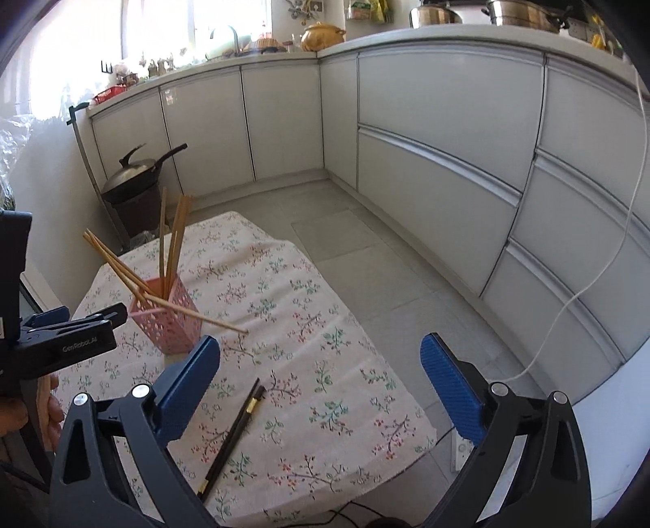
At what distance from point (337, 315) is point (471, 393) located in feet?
1.05

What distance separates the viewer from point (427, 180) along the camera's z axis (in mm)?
680

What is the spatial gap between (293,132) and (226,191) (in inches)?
19.35

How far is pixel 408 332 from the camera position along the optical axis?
0.66 meters

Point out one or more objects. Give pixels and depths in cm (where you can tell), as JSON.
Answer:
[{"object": "tiled floor", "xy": [366, 244], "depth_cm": 96.9}, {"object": "pink perforated holder", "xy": [169, 321], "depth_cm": 28.7}, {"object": "lid", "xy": [133, 172], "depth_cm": 76.6}, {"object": "floral tablecloth", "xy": [309, 325], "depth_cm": 37.3}, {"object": "white cable", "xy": [605, 269]}]

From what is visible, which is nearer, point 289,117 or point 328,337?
point 328,337

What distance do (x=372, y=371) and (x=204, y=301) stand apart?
0.31m

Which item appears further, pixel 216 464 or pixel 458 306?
pixel 458 306

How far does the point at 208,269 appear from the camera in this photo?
0.47 meters

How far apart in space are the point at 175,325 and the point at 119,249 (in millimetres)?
1096

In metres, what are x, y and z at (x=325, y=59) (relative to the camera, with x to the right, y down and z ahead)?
(0.023, -1.039, 0.923)

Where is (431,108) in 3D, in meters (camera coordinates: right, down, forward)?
(0.308, -0.446, 0.544)

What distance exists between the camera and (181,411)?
69mm

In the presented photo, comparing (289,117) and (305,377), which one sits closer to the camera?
(305,377)

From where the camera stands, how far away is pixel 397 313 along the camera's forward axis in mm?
712

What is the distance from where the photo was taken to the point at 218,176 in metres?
1.20

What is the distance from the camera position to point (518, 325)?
1.583ft

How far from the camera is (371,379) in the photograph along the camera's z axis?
0.30 metres
